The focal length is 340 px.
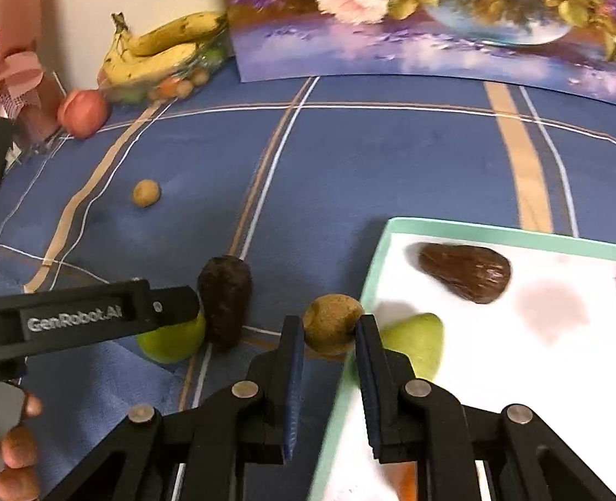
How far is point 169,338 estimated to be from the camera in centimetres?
17.5

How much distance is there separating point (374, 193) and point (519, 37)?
0.252m

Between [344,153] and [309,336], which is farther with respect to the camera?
[344,153]

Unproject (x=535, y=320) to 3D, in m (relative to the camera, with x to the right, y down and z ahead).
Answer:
(0.133, 0.043, 0.162)

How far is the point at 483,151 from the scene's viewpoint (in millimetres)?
235

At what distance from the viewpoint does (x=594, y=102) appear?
254mm

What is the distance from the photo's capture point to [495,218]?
0.662 feet

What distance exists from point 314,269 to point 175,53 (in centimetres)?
35.0

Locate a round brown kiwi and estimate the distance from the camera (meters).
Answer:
(329,337), 0.119 meters

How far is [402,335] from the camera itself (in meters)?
0.145

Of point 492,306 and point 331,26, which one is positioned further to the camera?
point 331,26

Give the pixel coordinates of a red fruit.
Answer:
(82, 113)

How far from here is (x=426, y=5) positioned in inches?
10.28

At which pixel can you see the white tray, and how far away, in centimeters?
(546, 238), 16.3 centimeters

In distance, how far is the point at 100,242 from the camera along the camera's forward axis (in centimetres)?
27.4

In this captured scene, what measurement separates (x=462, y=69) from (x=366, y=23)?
0.378 ft

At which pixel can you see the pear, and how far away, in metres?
[173, 342], 0.177 metres

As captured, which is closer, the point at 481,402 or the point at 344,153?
the point at 481,402

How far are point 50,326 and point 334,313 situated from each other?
0.099 m

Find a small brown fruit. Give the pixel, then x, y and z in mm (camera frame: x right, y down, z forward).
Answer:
[145,194], at (-147, -49, 276)

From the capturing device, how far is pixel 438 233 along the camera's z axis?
0.611 ft

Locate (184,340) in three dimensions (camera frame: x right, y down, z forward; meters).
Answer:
(-0.071, 0.052, 0.180)
